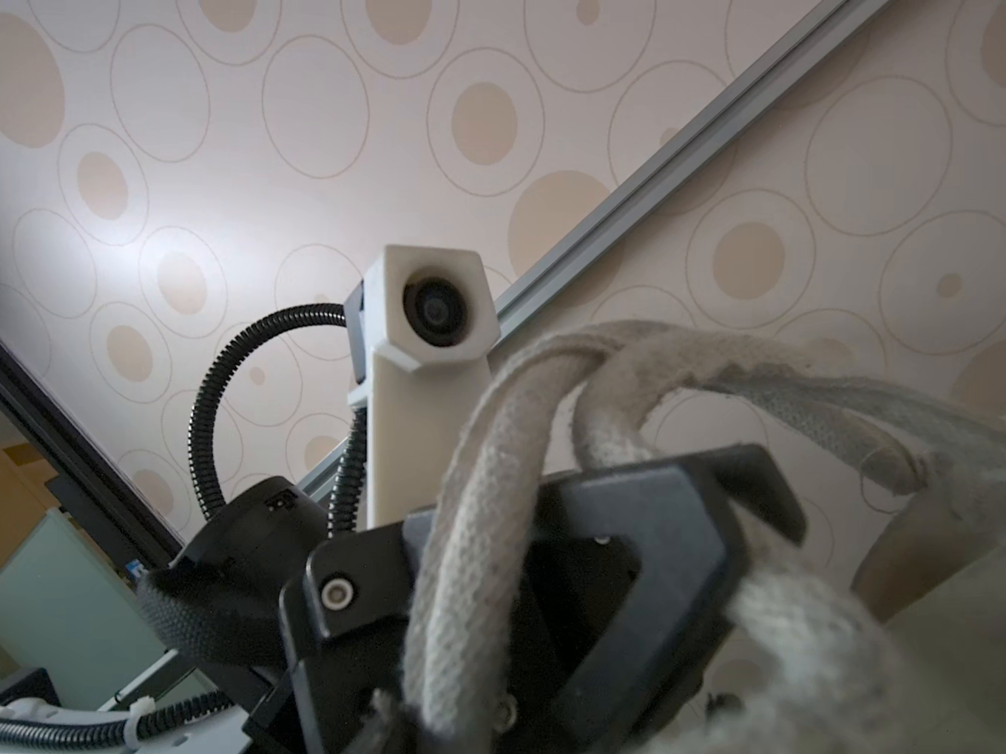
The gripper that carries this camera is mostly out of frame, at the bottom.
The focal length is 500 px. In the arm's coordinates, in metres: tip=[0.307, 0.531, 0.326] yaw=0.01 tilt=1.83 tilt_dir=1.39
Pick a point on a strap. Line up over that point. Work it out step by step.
Strap: at (467, 553)
Going straight down, the gripper lands at: (556, 722)
Offset right in the picture ≈ 0.007 m, ignoring height (the point only appears left of the landing spot because of the viewpoint)
Offset up in the picture ≈ -0.006 m, ignoring height (the point only appears above the landing spot because of the viewpoint)
Picture right, in the arm's axes = (cos(yaw), sin(yaw)) = (cos(0.01), sin(0.01)) = (1.000, 0.010)
Picture up, in the arm's axes = (-sin(yaw), cos(yaw)) = (-0.010, 1.000)
Move = offset right × picture right + offset up × picture up = 0.007 × (1.000, 0.010) + (-0.006) × (-0.010, 1.000) = (0.007, -0.006) m
Goal = tip + move = (0.307, 0.531) + (0.007, -0.006) = (0.314, 0.525) m
Distance to move = √(0.007² + (-0.006)²) = 0.009 m
Lined up before the move (within 0.02 m)? 0.009 < 0.02, so yes
